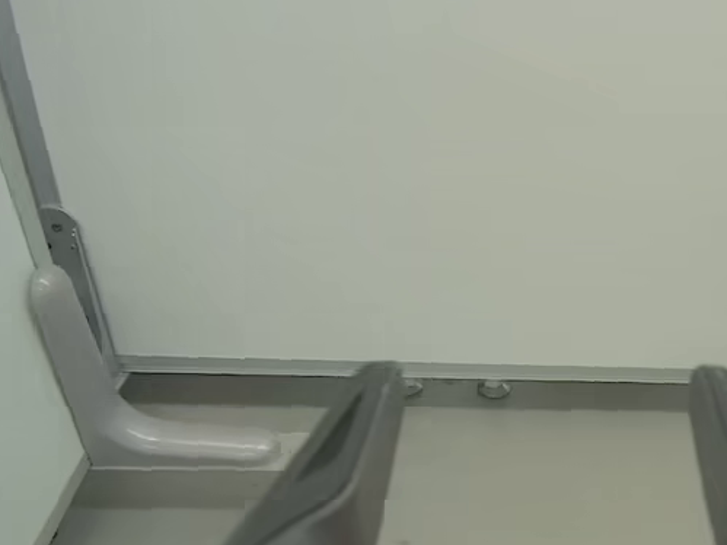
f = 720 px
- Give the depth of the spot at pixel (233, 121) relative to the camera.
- 62.9 centimetres.
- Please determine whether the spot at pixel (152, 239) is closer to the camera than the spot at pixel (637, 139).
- Nope.
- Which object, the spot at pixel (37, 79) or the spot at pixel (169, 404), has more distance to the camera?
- The spot at pixel (169, 404).
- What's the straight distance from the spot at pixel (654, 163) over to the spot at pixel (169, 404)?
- 56.4 centimetres.
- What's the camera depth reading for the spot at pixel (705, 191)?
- 61.8 centimetres.
